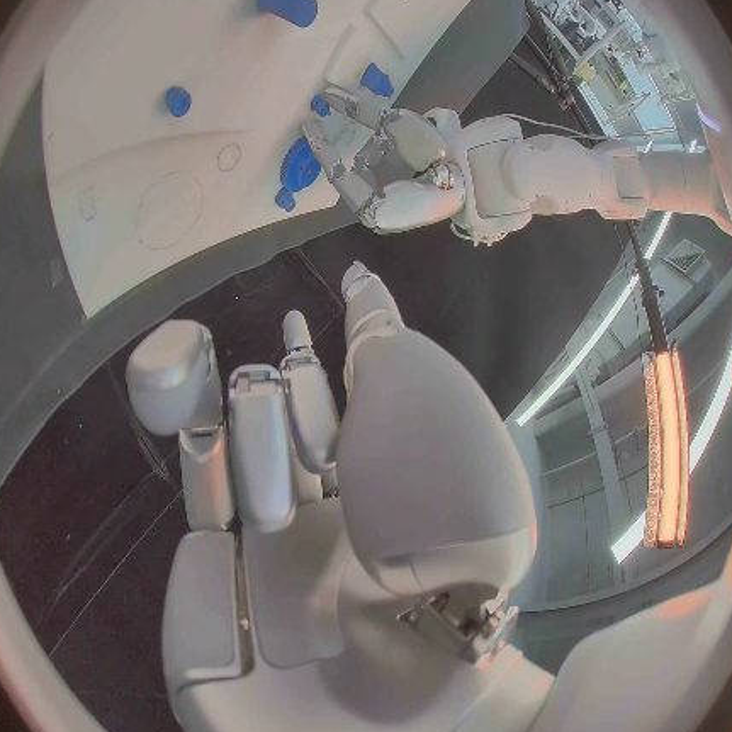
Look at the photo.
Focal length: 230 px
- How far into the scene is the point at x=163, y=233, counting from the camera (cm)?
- It's 13.8 cm away.
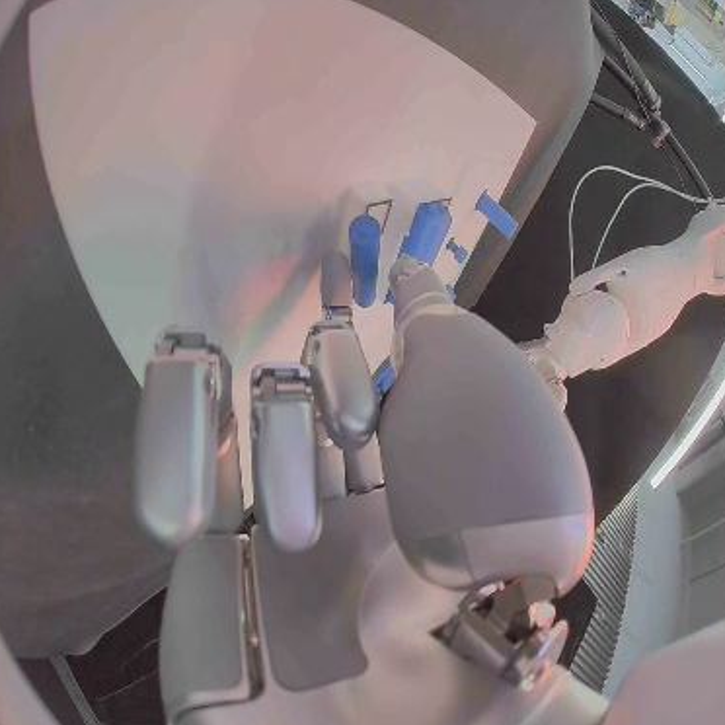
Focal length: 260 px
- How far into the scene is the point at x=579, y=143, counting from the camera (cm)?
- It's 40.5 cm away.
